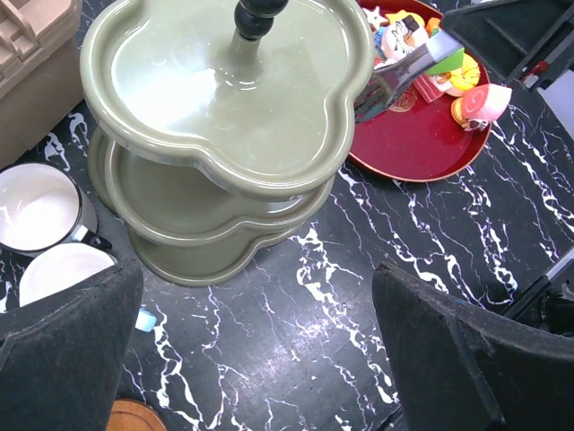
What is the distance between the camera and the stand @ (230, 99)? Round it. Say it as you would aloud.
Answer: Twenty-six centimetres.
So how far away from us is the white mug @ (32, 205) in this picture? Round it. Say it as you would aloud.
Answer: Thirty-six centimetres.
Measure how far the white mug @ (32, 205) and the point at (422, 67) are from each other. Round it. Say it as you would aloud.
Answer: Thirty-nine centimetres.
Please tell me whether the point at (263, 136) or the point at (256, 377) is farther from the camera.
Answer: The point at (256, 377).
